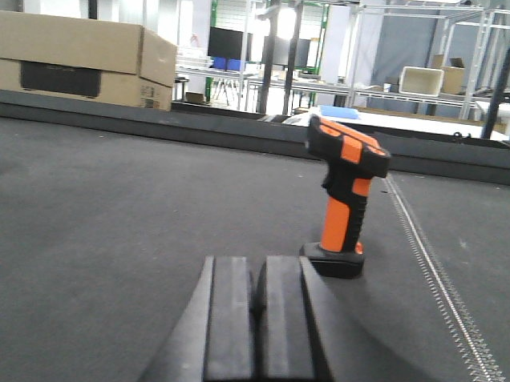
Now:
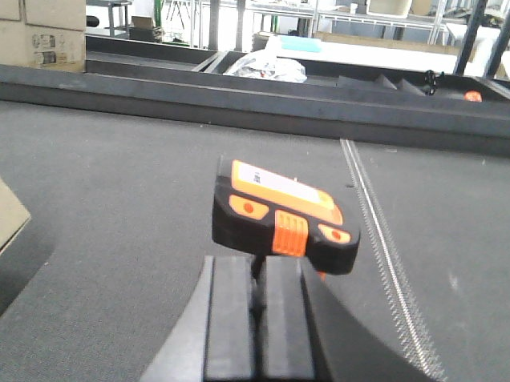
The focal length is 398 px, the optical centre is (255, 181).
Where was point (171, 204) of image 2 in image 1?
[247, 193]
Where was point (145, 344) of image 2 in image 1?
[244, 254]
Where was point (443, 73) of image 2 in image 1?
[469, 135]
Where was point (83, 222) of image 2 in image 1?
[186, 197]
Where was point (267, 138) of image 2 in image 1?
[317, 164]
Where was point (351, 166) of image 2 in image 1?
[388, 184]
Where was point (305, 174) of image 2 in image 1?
hidden
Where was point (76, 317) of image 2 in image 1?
[195, 239]
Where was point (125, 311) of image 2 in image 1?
[227, 239]
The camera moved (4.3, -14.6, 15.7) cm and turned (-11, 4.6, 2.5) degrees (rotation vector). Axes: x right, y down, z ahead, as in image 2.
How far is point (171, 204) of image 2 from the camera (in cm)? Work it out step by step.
Match in image 1: (247, 193)
Lens distortion: small
With the camera's turn undone = (247, 193) rotated by (11, -4.6, -2.5) degrees = (213, 117)
Shift in y = 117 - 204 = -87 px
Pixels from centre = 117 - 181 = -64 px
Depth = (focal length * move down - pixels from centre * move ahead) / shift = (398 * (-14.6) - (-64) * 15.7) / (-87) = (-5810.8 - (-1004.8)) / (-87) = -4806 / (-87) = 55.2 cm
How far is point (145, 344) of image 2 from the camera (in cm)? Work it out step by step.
Match in image 1: (244, 254)
Lens distortion: small
With the camera's turn undone = (244, 254) rotated by (11, -4.6, -2.5) degrees = (214, 178)
Shift in y = 178 - 344 = -166 px
Pixels from centre = 178 - 181 = -3 px
Depth = (focal length * move down - pixels from centre * move ahead) / shift = (398 * (-14.6) - (-3) * 15.7) / (-166) = (-5810.8 - (-47.1)) / (-166) = -5763.7 / (-166) = 34.7 cm
